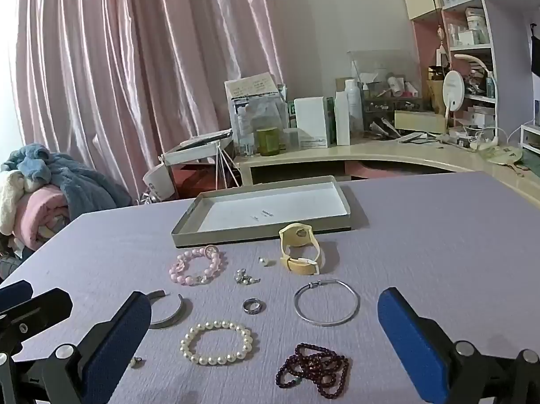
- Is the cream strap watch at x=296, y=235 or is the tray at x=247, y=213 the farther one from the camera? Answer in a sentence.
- Between the cream strap watch at x=296, y=235 and the tray at x=247, y=213, the one lying at greater depth is the tray.
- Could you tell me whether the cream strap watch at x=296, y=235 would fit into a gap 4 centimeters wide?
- No
